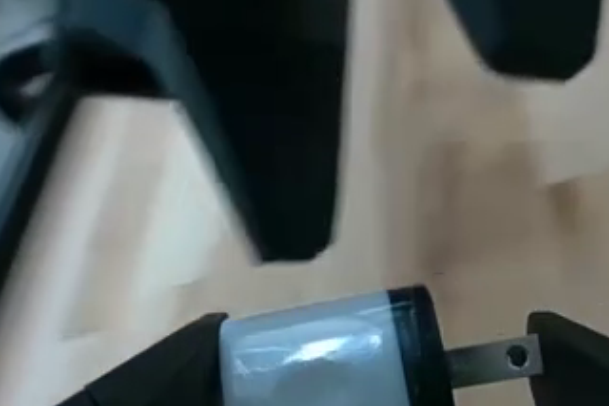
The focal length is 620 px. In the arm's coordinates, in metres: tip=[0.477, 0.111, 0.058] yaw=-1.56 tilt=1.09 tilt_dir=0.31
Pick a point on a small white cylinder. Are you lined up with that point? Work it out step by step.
Small white cylinder: at (322, 391)
Where the gripper would land if it went straight down: (384, 334)
Gap right in the picture ≈ -0.003 m
Gap up in the picture ≈ -0.016 m
Picture right, in the arm's axes = (cos(yaw), sin(yaw)) = (cos(-1.56), sin(-1.56)) = (0.011, -1.000)
Picture up, in the arm's axes = (-sin(yaw), cos(yaw)) = (1.000, 0.011)
Move = gap right * picture right + gap up * picture up = -0.003 * (0.011, -1.000) + (-0.016) * (1.000, 0.011) = (-0.016, 0.003) m
Target = tip + move = (0.477, 0.111) + (-0.016, 0.003) = (0.461, 0.114) m
Distance to move = sqrt((-0.016)^2 + 0.003^2) = 0.016 m
Lined up (within 0.02 m)? 0.016 < 0.02, so yes
